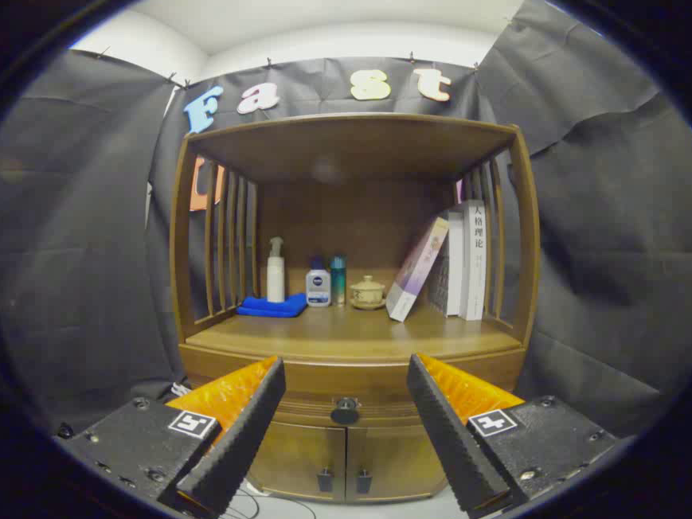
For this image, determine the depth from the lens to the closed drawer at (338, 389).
0.314 m from the camera.
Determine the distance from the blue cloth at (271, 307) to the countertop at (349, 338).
About 0.216 m, straight-line.
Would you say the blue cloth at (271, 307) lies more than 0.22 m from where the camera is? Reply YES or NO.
YES
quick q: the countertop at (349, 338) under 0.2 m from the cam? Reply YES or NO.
NO
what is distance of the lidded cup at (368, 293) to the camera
About 0.585 m.
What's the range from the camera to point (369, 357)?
The depth is 0.327 m.
